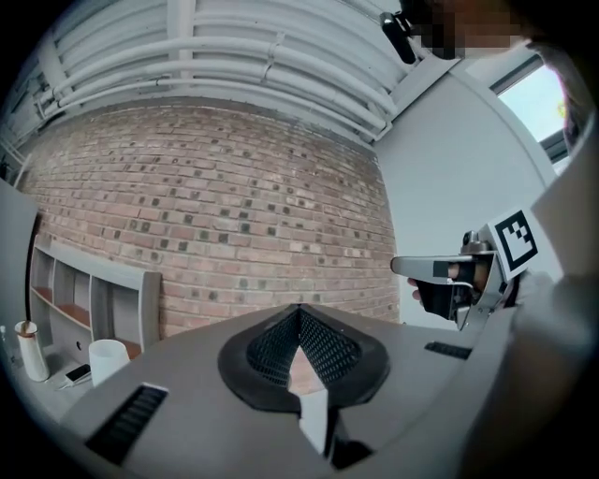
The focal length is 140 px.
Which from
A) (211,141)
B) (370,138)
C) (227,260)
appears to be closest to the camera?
(227,260)

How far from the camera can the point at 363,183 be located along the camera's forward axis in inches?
38.64

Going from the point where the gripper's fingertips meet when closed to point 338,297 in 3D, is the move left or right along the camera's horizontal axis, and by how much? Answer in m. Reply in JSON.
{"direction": "right", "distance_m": 0.197}

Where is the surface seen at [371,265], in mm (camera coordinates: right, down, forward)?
(451, 165, 811)

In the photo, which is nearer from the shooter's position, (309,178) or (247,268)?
(247,268)

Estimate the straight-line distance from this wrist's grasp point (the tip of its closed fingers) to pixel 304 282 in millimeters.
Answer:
543

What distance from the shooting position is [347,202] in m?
0.859

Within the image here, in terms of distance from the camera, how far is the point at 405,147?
92.3cm

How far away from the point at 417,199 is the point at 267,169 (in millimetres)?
1060

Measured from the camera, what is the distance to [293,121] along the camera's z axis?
89.4 centimetres

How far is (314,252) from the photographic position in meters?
0.686

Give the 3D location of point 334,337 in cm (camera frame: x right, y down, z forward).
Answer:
(2.0, 5.4, 6.6)

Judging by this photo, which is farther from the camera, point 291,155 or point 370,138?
point 370,138

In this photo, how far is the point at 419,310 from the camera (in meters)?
0.716

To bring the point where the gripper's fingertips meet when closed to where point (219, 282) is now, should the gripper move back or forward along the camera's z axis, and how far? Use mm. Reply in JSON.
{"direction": "forward", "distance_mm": 393}

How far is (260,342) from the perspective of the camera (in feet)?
0.202

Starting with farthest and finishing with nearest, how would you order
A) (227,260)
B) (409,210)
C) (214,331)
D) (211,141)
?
1. (409,210)
2. (211,141)
3. (227,260)
4. (214,331)

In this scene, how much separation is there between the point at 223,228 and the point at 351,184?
84.9 centimetres

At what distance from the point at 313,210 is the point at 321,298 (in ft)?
1.475

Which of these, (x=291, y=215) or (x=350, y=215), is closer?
(x=291, y=215)

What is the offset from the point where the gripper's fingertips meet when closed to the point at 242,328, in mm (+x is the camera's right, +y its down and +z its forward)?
(-39, -3, -41)

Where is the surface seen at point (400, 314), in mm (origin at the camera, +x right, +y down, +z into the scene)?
(741, 555, 825)

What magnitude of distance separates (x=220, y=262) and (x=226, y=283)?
0.291 ft

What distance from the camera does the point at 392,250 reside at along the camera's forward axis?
3.055 ft

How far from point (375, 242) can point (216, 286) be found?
3.055 feet

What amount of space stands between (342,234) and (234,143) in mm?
798

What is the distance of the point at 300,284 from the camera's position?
2.041 feet
